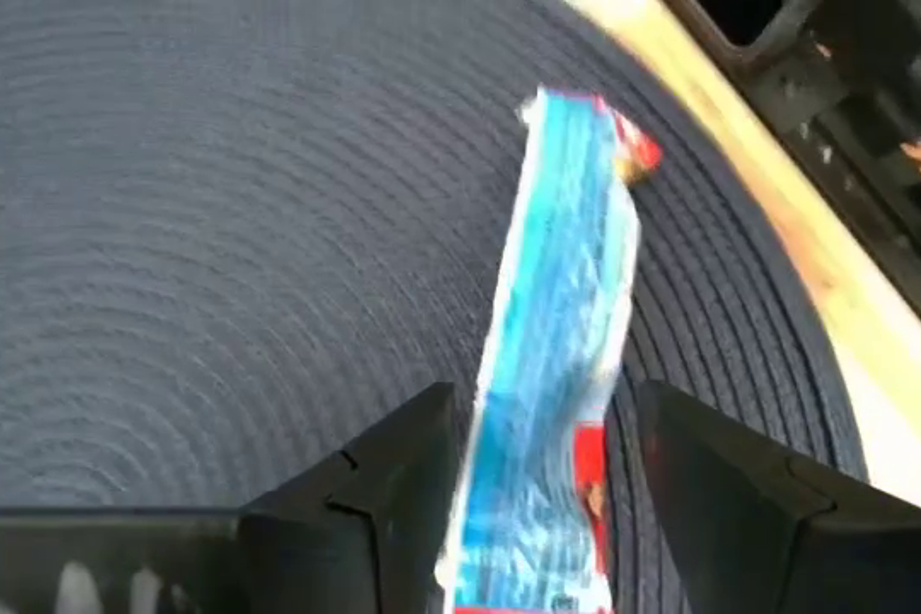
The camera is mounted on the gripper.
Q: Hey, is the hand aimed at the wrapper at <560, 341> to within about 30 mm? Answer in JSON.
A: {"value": true}
